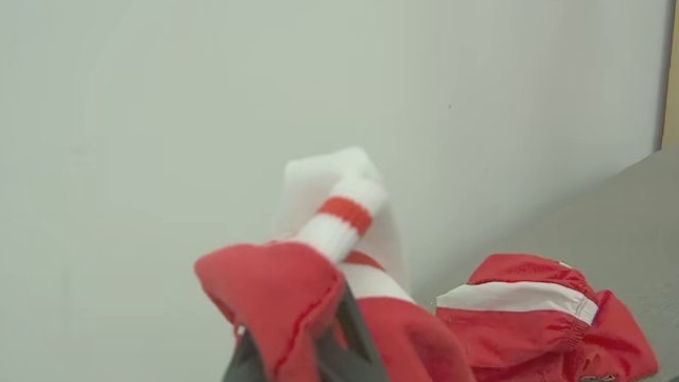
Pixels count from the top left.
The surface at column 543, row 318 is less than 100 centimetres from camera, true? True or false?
true

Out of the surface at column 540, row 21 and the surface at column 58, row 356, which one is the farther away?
surface at column 540, row 21

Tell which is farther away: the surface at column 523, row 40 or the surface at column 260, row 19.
surface at column 523, row 40

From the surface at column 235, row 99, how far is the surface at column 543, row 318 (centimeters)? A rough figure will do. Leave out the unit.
42

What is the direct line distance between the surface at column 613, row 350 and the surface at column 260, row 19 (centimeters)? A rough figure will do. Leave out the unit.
53

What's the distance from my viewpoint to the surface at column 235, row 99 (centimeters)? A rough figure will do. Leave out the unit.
63

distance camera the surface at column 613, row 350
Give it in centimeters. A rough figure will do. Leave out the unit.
47

